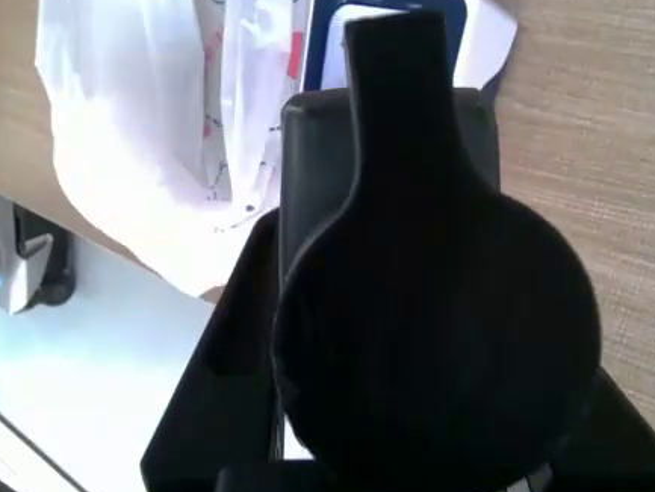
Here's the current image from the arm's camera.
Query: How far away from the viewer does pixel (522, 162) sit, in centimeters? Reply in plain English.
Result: From the viewpoint of this photo, pixel (522, 162) is 26.8 centimeters away.
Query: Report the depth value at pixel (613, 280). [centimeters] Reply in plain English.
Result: The distance between the lens and pixel (613, 280) is 24.9 centimeters.
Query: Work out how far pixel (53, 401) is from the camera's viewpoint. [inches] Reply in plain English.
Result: The camera is separated from pixel (53, 401) by 78.7 inches.
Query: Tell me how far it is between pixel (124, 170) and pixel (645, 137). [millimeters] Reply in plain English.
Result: distance from pixel (124, 170) to pixel (645, 137) is roughly 338 millimeters
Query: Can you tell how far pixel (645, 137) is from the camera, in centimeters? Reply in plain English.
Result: Pixel (645, 137) lies at roughly 23.6 centimeters from the camera.
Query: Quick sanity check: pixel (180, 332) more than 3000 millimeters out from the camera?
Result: no
